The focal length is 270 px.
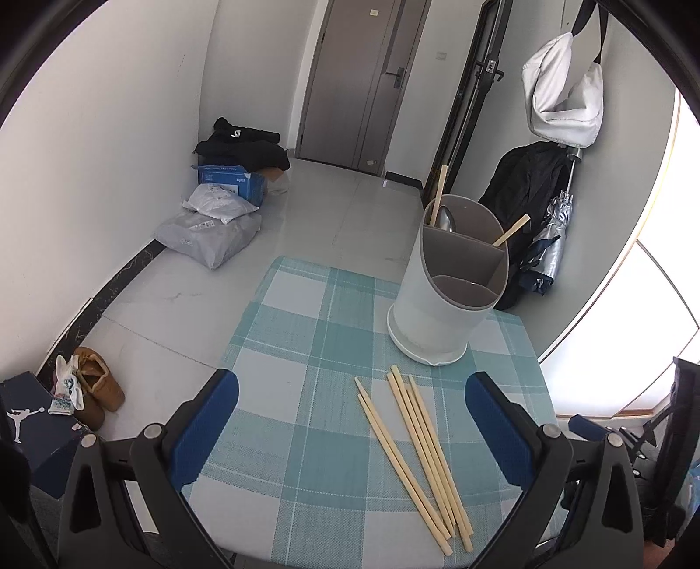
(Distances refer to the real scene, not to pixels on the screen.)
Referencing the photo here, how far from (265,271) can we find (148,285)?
0.484 m

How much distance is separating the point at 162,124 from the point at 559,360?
143.6cm

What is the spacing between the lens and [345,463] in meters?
0.208

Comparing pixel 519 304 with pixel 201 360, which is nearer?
pixel 519 304

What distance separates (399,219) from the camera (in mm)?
1670

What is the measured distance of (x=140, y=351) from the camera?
2.062 ft

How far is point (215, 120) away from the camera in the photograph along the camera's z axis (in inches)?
40.87

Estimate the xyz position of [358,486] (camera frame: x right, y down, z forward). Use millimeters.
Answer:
(7, 163, 193)

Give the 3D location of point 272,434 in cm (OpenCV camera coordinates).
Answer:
(-6.9, 12.1, 21.3)

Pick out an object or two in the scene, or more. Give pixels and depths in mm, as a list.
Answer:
- blue box (252, 188): 1169 mm
- teal checked tablecloth (285, 376): 263 mm
- metal spoon (446, 218): 287 mm
- grey-white utensil holder (450, 288): 258 mm

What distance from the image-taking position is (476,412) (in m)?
0.093

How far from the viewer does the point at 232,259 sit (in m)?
1.029

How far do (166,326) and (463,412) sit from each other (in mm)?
850

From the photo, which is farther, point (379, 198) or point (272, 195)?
point (379, 198)

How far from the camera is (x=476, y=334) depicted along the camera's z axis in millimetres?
377

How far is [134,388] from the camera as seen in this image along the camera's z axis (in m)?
0.543

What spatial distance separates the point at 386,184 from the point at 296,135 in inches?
38.11
